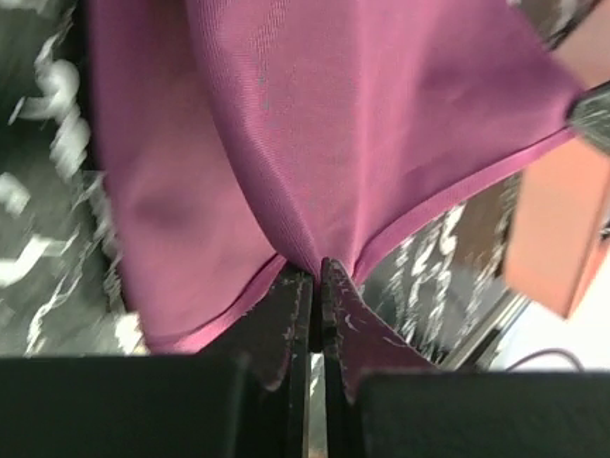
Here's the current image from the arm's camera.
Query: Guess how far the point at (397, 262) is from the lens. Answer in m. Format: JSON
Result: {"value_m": 0.360}
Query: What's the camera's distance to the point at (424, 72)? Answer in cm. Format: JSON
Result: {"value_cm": 26.0}
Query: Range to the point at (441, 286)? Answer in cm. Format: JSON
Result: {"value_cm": 45.7}
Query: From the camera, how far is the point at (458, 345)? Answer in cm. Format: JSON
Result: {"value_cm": 59.2}
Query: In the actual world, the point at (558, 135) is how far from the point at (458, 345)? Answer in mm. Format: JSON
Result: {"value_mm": 367}
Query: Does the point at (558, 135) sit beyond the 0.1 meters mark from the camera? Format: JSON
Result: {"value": true}
